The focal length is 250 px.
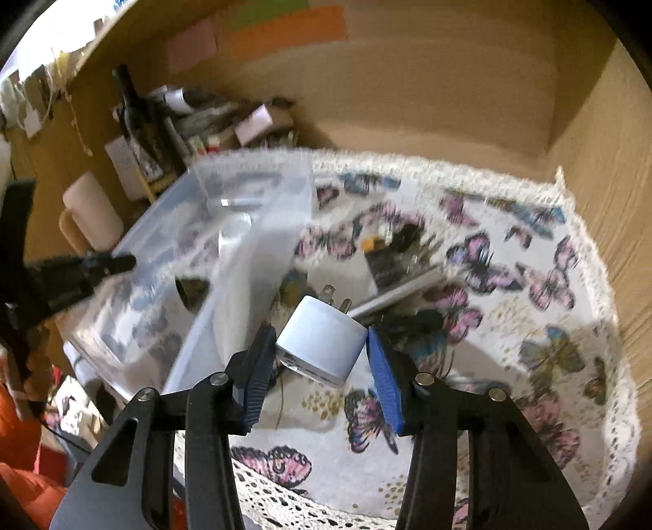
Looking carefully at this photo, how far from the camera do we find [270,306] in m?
0.209

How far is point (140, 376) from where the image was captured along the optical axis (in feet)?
0.580

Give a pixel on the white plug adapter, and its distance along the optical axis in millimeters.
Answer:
[322,341], 105 millimeters

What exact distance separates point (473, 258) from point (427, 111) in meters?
0.241

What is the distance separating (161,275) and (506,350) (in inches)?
13.96

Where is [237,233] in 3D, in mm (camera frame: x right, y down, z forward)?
(-76, -34, 224)

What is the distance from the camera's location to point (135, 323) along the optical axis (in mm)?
219

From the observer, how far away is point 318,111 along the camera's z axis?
14.05 inches

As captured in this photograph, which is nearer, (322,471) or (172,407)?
(172,407)

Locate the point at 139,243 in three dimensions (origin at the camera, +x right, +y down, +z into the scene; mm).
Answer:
(-190, -28, 215)

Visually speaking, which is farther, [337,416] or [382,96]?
[382,96]

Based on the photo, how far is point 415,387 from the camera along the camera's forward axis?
0.237 ft

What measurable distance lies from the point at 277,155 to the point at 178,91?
236 millimetres

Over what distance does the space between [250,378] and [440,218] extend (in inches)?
9.72

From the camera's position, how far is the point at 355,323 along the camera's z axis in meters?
0.111

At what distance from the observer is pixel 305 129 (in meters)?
0.391

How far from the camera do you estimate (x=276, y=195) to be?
19.9cm

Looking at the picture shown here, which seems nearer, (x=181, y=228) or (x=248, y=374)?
(x=248, y=374)
